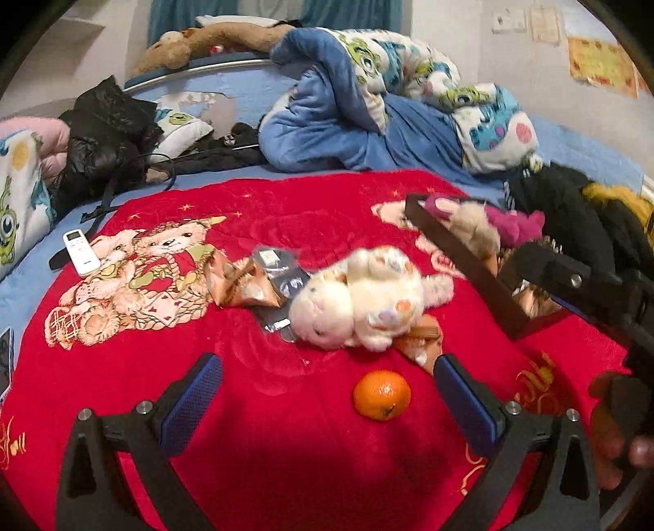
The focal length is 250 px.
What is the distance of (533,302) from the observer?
19.9 cm

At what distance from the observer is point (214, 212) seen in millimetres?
434

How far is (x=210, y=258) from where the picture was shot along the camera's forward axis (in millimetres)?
224

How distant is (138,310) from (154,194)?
1.412 ft

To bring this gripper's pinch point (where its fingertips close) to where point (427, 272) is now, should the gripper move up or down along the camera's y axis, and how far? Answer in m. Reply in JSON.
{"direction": "up", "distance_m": 0.045}

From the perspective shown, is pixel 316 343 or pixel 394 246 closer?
pixel 316 343

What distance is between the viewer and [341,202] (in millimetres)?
479

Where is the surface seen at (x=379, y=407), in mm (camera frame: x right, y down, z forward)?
(33, 83, 146)

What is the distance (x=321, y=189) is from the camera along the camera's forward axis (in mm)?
535

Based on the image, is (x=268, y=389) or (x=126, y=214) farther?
(x=126, y=214)

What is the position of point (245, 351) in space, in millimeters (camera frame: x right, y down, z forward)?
(-70, 60, 198)

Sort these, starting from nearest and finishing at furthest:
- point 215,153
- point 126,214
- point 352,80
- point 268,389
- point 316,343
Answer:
point 268,389 → point 316,343 → point 126,214 → point 352,80 → point 215,153

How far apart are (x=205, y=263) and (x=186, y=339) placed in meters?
0.078

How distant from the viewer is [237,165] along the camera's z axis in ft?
2.496

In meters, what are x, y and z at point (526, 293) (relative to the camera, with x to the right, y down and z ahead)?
(0.214, 0.014, 0.207)

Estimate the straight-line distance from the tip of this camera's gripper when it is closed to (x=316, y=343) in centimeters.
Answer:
6.6

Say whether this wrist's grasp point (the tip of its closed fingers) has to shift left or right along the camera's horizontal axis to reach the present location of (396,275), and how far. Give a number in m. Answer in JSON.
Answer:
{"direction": "right", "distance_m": 0.049}

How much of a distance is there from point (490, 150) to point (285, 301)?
2.896 feet

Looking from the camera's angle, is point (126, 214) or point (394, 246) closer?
point (394, 246)

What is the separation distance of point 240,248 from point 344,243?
0.145 metres

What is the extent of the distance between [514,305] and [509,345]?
42mm

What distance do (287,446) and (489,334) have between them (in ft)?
0.711

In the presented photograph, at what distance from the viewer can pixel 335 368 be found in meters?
0.191

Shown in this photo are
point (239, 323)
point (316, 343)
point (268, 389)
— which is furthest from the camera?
point (239, 323)

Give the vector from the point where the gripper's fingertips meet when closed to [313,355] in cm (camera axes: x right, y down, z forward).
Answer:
(-1.2, 2.8, 7.0)

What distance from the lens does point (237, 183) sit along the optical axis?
0.539m

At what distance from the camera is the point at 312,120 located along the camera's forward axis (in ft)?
2.173
